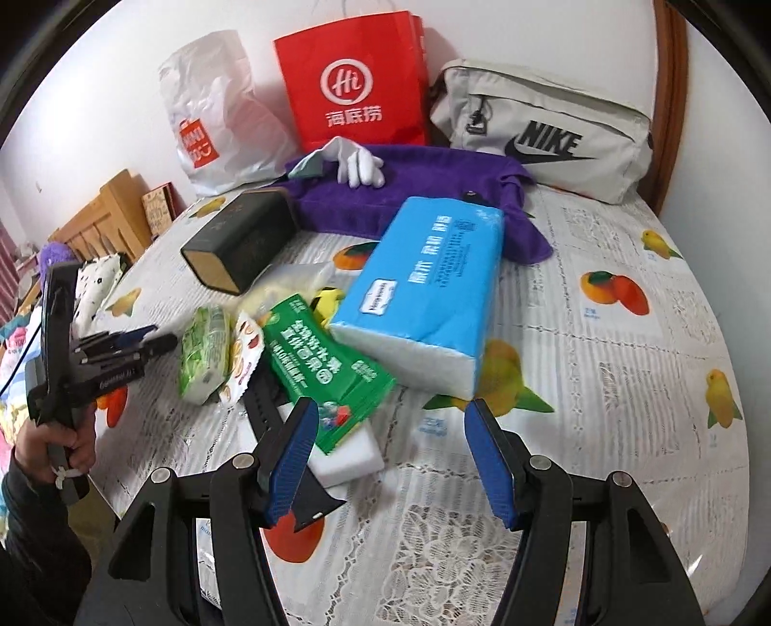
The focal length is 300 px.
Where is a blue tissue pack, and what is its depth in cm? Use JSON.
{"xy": [424, 294], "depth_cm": 17.2}
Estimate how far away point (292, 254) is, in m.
0.315
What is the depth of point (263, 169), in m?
0.448
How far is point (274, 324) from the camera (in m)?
0.204
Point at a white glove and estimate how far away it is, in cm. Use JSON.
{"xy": [354, 162], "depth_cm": 36.8}
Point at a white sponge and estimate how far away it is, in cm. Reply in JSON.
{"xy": [347, 458], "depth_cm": 14.3}
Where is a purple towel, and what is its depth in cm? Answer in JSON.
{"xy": [424, 183], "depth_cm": 38.0}
